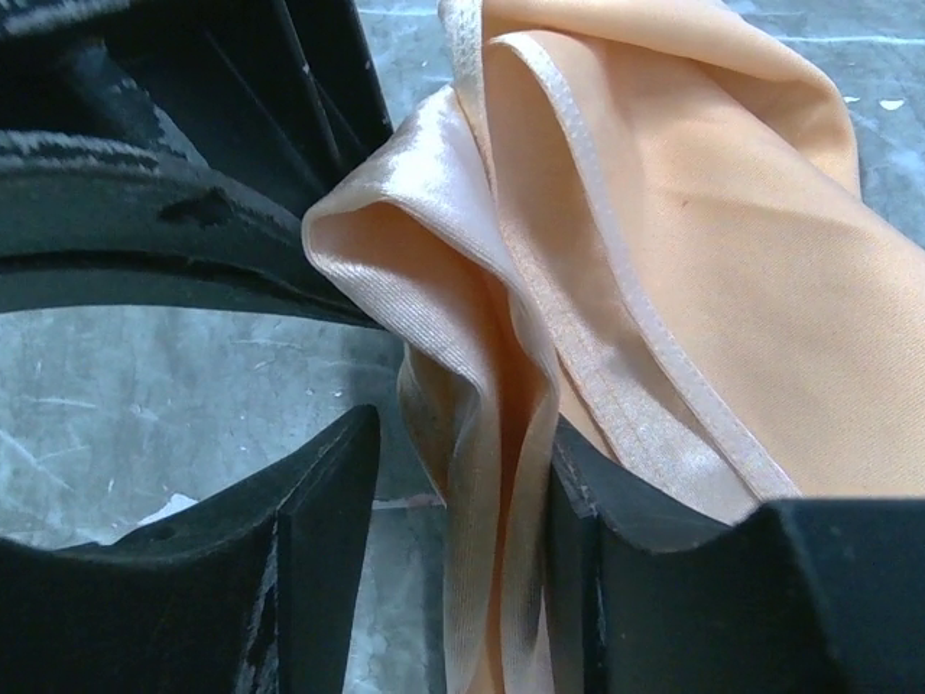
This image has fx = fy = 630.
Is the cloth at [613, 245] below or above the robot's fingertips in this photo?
above
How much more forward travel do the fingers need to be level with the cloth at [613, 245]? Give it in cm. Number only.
3.2
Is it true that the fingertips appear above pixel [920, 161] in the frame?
no
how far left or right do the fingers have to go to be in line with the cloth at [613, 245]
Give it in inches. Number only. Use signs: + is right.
1.5
